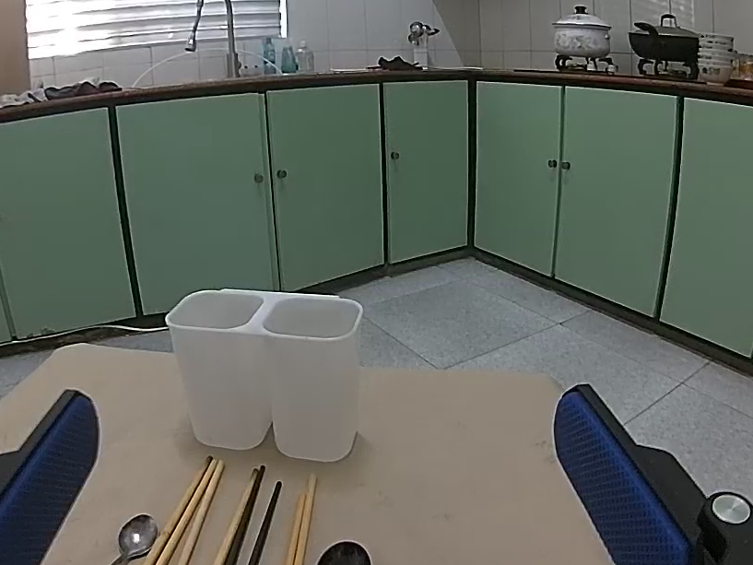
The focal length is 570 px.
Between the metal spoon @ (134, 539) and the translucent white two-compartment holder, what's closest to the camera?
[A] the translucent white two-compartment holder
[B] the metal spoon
[B]
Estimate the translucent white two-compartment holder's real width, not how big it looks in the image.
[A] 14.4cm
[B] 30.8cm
[A]
